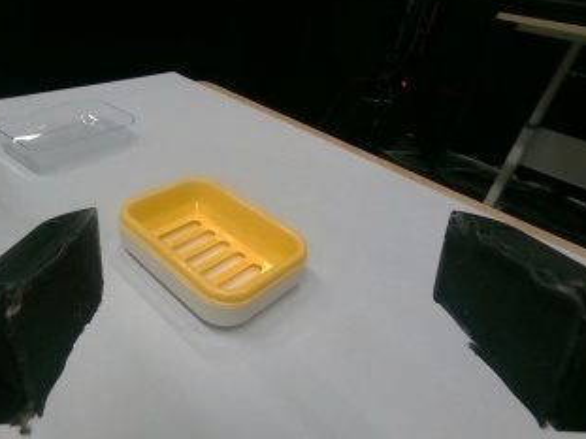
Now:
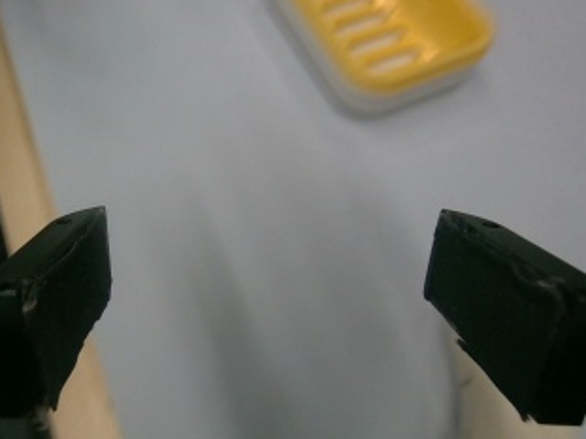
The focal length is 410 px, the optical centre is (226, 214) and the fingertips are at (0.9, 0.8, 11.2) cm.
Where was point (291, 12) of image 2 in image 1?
[149, 253]
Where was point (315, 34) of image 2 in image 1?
[173, 267]
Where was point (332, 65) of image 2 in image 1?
[193, 289]
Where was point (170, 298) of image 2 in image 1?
out of view
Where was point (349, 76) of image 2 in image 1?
[209, 294]
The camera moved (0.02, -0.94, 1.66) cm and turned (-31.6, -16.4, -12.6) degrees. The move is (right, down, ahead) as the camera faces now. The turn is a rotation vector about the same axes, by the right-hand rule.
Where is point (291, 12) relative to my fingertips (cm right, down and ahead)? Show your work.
Match in image 1: (149, 253)
Lens distortion: small
With the camera's turn undone = (149, 253) rotated by (31.6, 16.4, 12.6) degrees = (288, 7)
Shift in y = 7 - 12 = -5 px, too small to triangulate
Depth ~ 24.5 cm
Right of the camera = (x - centre x) * depth / focal length = (291 - 226) * 24.5 / 410 = 3.9 cm
Down from the camera = (y - centre y) * depth / focal length = (12 - 214) * 24.5 / 410 = -12.1 cm
Offset = (right, down, depth) - fingertips = (3.9, -12.1, 24.5) - (0.9, 0.8, 11.2) = (3.0, -12.9, 13.3) cm
If I closed now, would that point be between the fingertips? no
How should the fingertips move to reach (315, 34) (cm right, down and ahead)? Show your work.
Match in image 1: (173, 267)
Lens distortion: small
With the camera's turn undone = (173, 267) rotated by (31.6, 16.4, 12.6) degrees = (310, 29)
Shift in x = 310 - 315 = -5 px, too small to triangulate
Depth ~ 22.9 cm
Right of the camera = (x - centre x) * depth / focal length = (315 - 226) * 22.9 / 410 = 5.0 cm
Down from the camera = (y - centre y) * depth / focal length = (34 - 214) * 22.9 / 410 = -10.1 cm
Offset = (right, down, depth) - fingertips = (5.0, -10.1, 22.9) - (0.9, 0.8, 11.2) = (4.1, -10.9, 11.7) cm
If I closed now, would that point be between the fingertips? no
